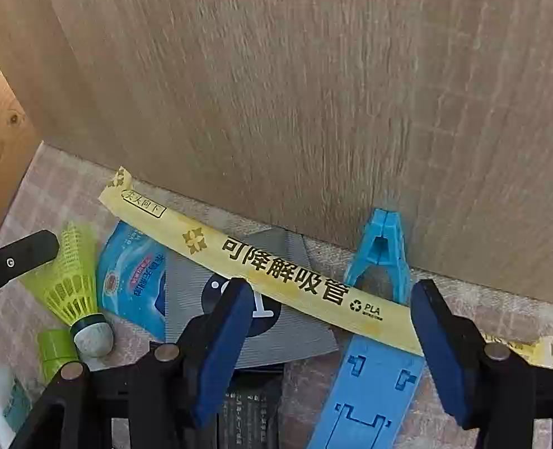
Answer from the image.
In this picture, how far from the camera is pixel (68, 202)? (in cm) Leave out the unit.
25.7
In this picture, how far from the camera is pixel (187, 19)? (in cm) Leave out the unit.
9.7
In this picture, how far from the camera is pixel (435, 141)? (in cm) Leave out the unit.
9.3
In this picture, how far from the camera is pixel (261, 447)? (in cm) Leave out the unit.
13.8
